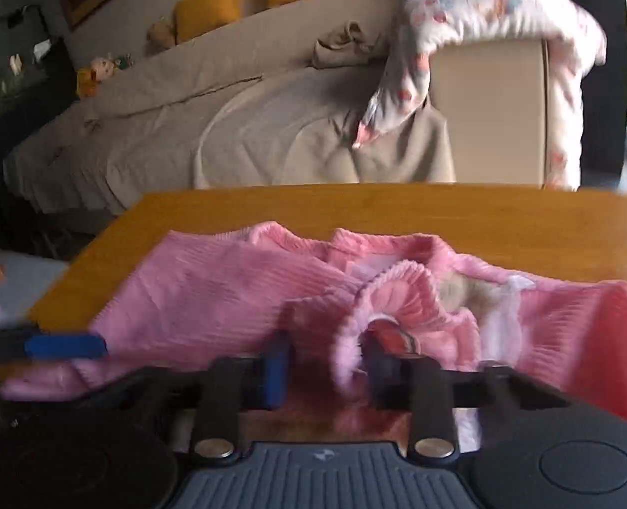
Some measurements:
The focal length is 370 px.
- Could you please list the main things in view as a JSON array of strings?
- ["pink garment", "wooden table", "beige sofa", "floral cloth", "yellow cushion", "small doll-like toy", "black gripper"]
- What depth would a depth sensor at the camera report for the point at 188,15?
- That's 57.0 inches.
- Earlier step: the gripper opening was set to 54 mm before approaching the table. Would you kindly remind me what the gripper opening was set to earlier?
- 54 mm
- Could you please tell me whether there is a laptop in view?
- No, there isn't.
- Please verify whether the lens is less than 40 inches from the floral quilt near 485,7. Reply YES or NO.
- YES
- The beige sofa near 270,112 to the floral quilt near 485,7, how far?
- Just about 23.2 inches.
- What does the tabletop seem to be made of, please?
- It seems to be made of wood.
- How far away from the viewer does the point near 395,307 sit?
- 5.8 inches.
